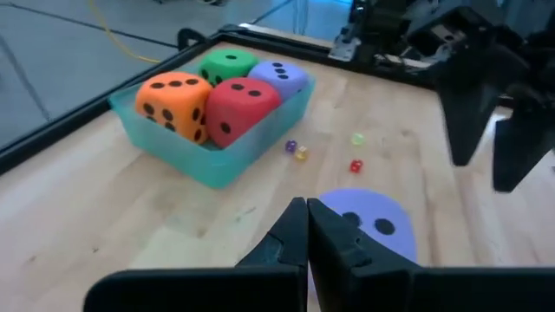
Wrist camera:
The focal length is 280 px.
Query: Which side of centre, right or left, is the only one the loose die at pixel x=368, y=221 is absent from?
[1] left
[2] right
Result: 1
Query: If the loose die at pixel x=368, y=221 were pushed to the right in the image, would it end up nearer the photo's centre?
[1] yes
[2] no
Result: 2
